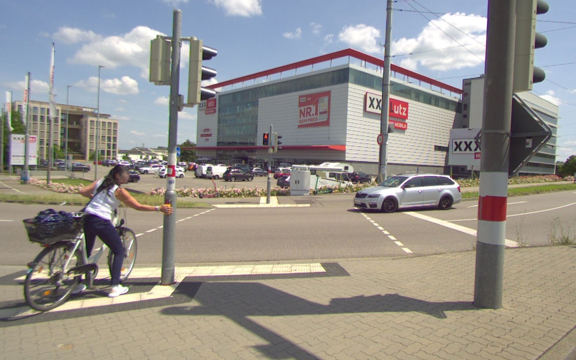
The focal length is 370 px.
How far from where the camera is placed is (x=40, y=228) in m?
3.85

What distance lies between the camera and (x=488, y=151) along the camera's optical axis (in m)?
40.5

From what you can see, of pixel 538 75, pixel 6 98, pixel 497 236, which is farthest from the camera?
pixel 6 98

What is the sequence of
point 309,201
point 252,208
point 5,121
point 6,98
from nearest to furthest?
point 252,208, point 309,201, point 6,98, point 5,121

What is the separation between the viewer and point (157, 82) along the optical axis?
489 centimetres

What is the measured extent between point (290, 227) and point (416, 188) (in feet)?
21.2

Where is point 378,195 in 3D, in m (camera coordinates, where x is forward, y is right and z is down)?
(13.92, 3.41, 0.56)

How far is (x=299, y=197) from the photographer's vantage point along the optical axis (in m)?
19.2

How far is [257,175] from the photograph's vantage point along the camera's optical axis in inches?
2699

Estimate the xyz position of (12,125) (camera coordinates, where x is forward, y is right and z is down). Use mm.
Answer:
(63322, -45414, -8743)

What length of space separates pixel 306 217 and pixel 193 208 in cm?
563

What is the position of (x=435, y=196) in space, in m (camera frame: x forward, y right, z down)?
(14.42, 5.80, 0.64)

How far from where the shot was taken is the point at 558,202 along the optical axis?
1649cm

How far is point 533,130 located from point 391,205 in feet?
34.1

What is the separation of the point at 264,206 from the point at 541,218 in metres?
10.2

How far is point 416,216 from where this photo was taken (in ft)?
40.3

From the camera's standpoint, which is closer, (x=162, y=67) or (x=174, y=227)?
(x=162, y=67)

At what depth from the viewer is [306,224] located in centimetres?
1044

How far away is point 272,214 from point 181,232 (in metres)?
4.31

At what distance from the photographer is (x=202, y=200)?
17700mm

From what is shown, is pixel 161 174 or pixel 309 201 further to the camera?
pixel 161 174

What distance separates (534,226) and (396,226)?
3.62 metres
